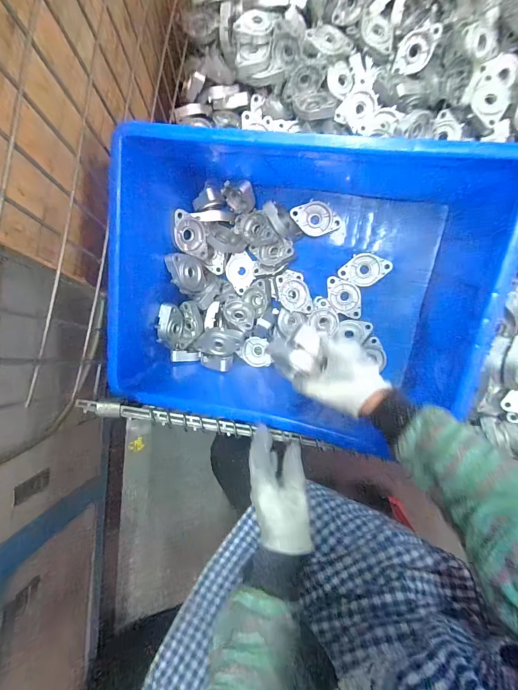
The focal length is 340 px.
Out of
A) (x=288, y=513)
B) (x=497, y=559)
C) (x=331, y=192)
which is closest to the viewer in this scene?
(x=497, y=559)

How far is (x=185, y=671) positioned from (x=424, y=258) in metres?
0.762

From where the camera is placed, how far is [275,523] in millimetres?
384

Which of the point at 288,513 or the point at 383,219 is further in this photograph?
the point at 383,219

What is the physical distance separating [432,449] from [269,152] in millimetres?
550

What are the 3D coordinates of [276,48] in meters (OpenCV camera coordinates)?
(0.036, -0.604, 0.686)

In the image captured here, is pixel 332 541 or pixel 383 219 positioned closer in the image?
pixel 332 541

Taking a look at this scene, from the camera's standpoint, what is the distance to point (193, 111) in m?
0.750

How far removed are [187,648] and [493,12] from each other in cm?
124.3

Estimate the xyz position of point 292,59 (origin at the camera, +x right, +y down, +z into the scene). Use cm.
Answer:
(6.8, -58.4, 68.9)

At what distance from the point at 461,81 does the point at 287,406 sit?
0.694 m

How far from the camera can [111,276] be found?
0.512 meters

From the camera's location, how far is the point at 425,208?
62.3cm

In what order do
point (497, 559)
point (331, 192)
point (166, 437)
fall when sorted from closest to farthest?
point (497, 559)
point (331, 192)
point (166, 437)

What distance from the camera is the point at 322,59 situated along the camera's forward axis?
0.668 meters

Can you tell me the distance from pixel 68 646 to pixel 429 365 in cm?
90.4

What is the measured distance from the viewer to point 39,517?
0.549 meters

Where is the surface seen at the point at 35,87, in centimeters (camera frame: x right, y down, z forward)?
(-23.9, -27.5, 36.1)

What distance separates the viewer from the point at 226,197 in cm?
66.0

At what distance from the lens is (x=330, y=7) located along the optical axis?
664mm

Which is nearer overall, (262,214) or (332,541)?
(332,541)

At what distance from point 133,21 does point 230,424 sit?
0.602 metres

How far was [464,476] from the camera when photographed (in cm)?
33.7
